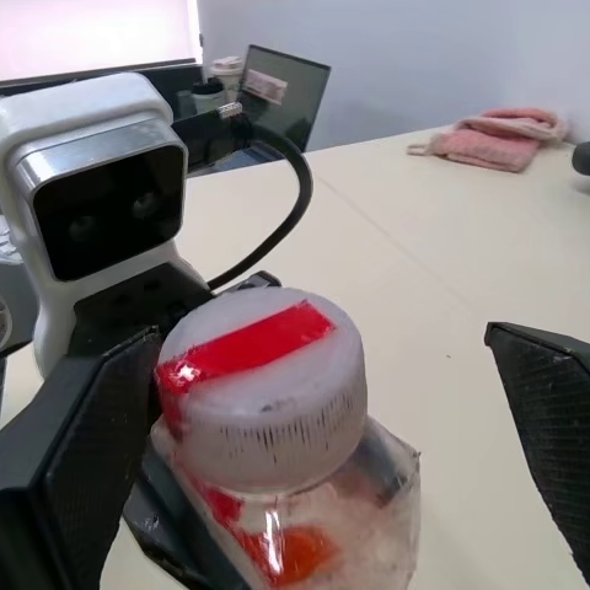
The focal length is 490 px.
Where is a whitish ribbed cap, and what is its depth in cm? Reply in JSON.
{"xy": [277, 424], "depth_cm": 7.8}
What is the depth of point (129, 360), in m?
0.09
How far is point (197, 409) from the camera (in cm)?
8.0
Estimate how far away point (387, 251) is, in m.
0.48
